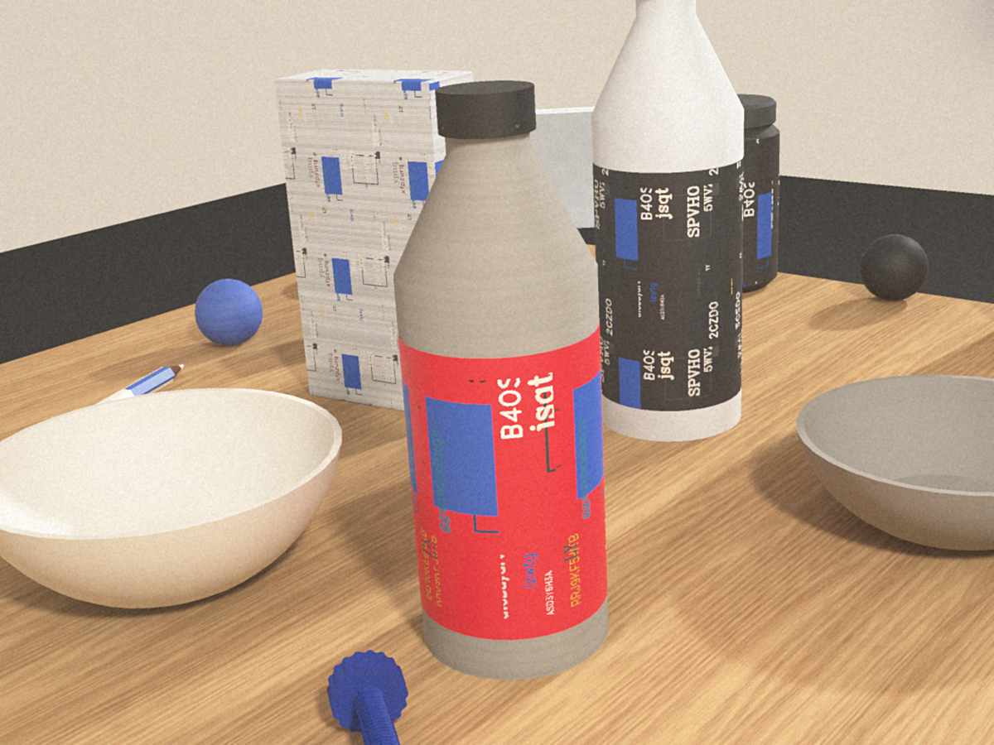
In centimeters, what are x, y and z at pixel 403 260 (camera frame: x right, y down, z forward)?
(-2.9, -3.5, 39.6)

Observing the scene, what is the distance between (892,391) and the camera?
549mm

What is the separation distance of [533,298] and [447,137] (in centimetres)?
5.4

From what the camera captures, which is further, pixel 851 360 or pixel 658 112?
pixel 851 360

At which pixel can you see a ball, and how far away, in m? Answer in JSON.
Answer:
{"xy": [894, 267], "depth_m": 0.755}

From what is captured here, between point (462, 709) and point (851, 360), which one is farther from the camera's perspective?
point (851, 360)

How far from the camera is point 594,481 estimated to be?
412mm

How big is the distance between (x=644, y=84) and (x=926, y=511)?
0.218 meters

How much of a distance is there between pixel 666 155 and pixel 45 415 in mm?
354

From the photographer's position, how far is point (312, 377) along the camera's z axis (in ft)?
2.211

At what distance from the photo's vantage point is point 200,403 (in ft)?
1.815

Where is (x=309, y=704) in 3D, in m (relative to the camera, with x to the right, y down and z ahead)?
(-0.060, 0.106, 0.412)

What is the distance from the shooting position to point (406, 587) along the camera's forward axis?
0.480 metres

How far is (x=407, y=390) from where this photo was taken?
405 mm

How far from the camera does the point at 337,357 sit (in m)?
0.661

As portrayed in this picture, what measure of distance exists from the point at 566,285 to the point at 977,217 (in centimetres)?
475.4

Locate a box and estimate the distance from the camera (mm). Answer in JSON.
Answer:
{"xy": [356, 214], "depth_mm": 625}

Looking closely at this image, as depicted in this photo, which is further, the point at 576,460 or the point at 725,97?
the point at 725,97

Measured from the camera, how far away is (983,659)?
41.4 centimetres
